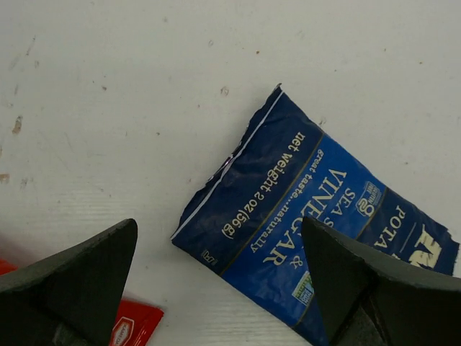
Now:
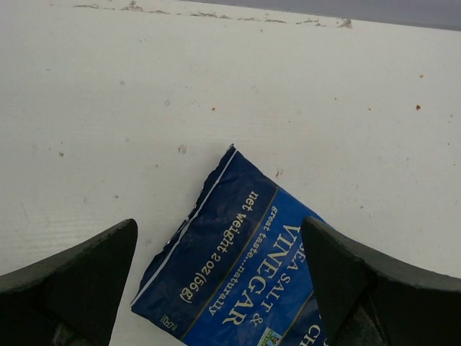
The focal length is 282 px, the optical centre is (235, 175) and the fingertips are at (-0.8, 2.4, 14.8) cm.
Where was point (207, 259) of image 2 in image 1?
[250, 197]
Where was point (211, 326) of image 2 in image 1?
[251, 263]
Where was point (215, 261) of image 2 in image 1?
[258, 199]
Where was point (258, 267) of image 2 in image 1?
[302, 208]
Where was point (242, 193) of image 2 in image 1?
[288, 134]
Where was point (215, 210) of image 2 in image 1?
[260, 149]
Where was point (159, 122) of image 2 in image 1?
[202, 62]
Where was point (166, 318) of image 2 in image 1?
[206, 252]
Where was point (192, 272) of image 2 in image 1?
[235, 208]
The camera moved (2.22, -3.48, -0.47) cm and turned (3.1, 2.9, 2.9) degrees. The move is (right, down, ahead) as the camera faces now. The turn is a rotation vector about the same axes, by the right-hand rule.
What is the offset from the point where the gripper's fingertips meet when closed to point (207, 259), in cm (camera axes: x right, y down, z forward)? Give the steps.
Same point in image 1: (250, 197)
Lens distortion: small
With the camera's turn undone = (250, 197) rotated by (-3.1, -2.9, -2.9) degrees = (237, 212)
Parallax in y = 212 − 259 = -47 px
Pixels from centre = 212 − 175 = 37 px
Depth = (focal length × move down − pixels from centre × move ahead) / parallax = (282 × (-3.48) − 37 × (-0.47)) / (-47) = (-981.36 − (-17.39)) / (-47) = -963.97 / (-47) = 20.5 cm
Right of the camera = (x − centre x) × depth / focal length = (207 − 235) × 20.5 / 282 = -2.0 cm
Down from the camera = (y − centre y) × depth / focal length = (259 − 175) × 20.5 / 282 = 6.1 cm
Offset = (right, down, depth) − fingertips = (-2.0, 6.1, 20.5) − (-0.8, 2.4, 14.8) = (-1.2, 3.7, 5.7) cm
Between the fingers? no
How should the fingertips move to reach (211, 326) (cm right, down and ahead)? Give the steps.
Same point in image 1: (251, 263)
Lens distortion: small
With the camera's turn undone = (251, 263) rotated by (-3.1, -2.9, -2.9) degrees = (242, 279)
Parallax in y = 279 − 326 = -47 px
Pixels from centre = 279 − 175 = 104 px
Depth = (focal length × move down − pixels from centre × move ahead) / parallax = (282 × (-3.48) − 104 × (-0.47)) / (-47) = (-981.36 − (-48.88)) / (-47) = -932.48 / (-47) = 19.8 cm
Right of the camera = (x − centre x) × depth / focal length = (211 − 235) × 19.8 / 282 = -1.7 cm
Down from the camera = (y − centre y) × depth / focal length = (326 − 175) × 19.8 / 282 = 10.6 cm
Offset = (right, down, depth) − fingertips = (-1.7, 10.6, 19.8) − (-0.8, 2.4, 14.8) = (-0.9, 8.2, 5.0) cm
Between the fingers? no
